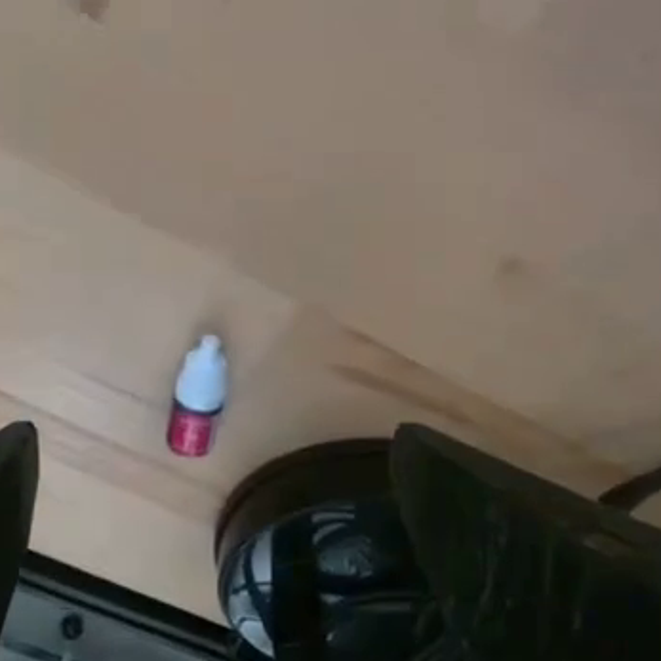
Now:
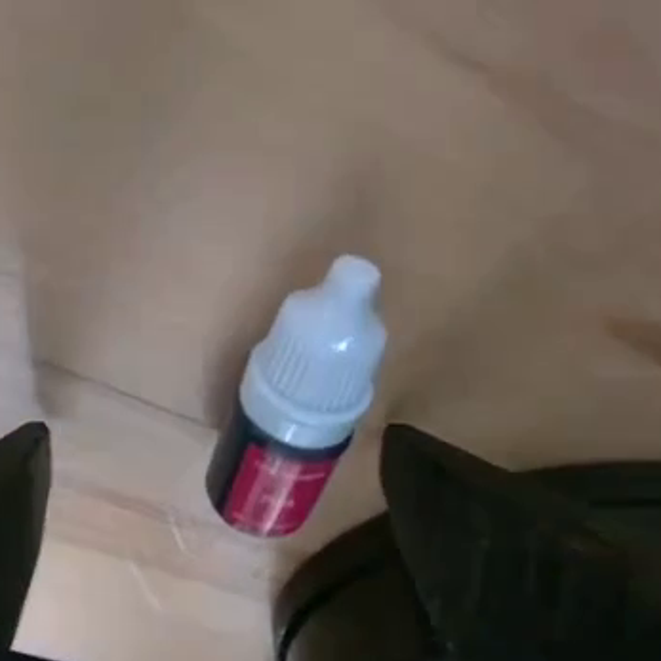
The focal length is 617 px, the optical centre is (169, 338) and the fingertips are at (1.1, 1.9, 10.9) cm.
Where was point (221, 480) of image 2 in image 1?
[168, 430]
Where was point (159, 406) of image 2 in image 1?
[139, 396]
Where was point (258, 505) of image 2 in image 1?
[183, 440]
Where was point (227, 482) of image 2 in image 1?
[170, 430]
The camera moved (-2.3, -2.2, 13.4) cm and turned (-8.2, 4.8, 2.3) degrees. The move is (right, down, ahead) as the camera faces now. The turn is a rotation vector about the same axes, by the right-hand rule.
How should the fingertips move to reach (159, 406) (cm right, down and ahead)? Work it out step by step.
Same point in image 1: (139, 396)
Lens distortion: small
Without the rotation = (139, 396) rotated by (8.2, -4.8, -2.3) degrees = (88, 310)
Parallax in y = 310 − 406 = -96 px
Pixels from centre = 310 − 338 = -28 px
Depth = (focal length × move down − pixels from centre × move ahead) / parallax = (617 × (-2.2) − (-28) × 13.4) / (-96) = (-1357.4 − (-375.2)) / (-96) = -982.2 / (-96) = 10.2 cm
Right of the camera = (x − centre x) × depth / focal length = (159 − 169) × 10.2 / 617 = -0.2 cm
Down from the camera = (y − centre y) × depth / focal length = (406 − 338) × 10.2 / 617 = 1.1 cm
Offset = (right, down, depth) − fingertips = (-0.2, 1.1, 10.2) − (1.1, 1.9, 10.9) = (-1.3, -0.8, -0.7) cm
Would closing now pinch that exact spot? yes
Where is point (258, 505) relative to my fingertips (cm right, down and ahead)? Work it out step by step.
Same point in image 1: (183, 440)
Lens distortion: small
Without the rotation = (183, 440) rotated by (8.2, -4.8, -2.3) degrees = (134, 351)
Parallax in y = 351 − 505 = -154 px
Pixels from centre = 351 − 338 = 13 px
Depth = (focal length × move down − pixels from centre × move ahead) / parallax = (617 × (-2.2) − 13 × 13.4) / (-154) = (-1357.4 − 174.2) / (-154) = -1531.6 / (-154) = 9.9 cm
Right of the camera = (x − centre x) × depth / focal length = (258 − 169) × 9.9 / 617 = 1.4 cm
Down from the camera = (y − centre y) × depth / focal length = (505 − 338) × 9.9 / 617 = 2.7 cm
Offset = (right, down, depth) − fingertips = (1.4, 2.7, 9.9) − (1.1, 1.9, 10.9) = (0.3, 0.8, -1.0) cm
Would closing now pinch that exact spot? yes
